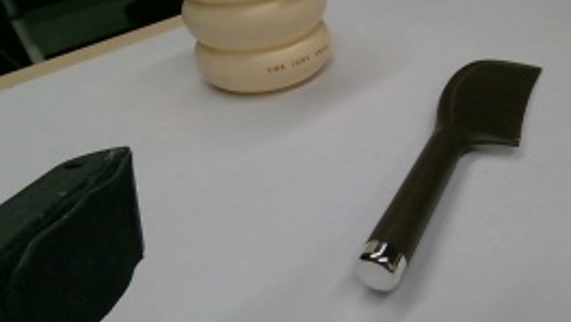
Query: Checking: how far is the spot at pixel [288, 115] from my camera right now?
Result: 0.304 meters
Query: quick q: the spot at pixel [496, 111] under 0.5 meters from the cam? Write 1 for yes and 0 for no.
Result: 1
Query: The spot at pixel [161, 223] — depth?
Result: 0.238 meters
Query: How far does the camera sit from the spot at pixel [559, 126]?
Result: 0.251 meters
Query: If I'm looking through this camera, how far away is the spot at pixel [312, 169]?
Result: 0.254 meters
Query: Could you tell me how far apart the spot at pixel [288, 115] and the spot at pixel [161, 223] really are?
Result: 0.109 meters
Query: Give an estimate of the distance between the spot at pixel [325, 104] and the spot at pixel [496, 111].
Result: 0.106 meters
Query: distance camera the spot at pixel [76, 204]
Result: 0.078 meters
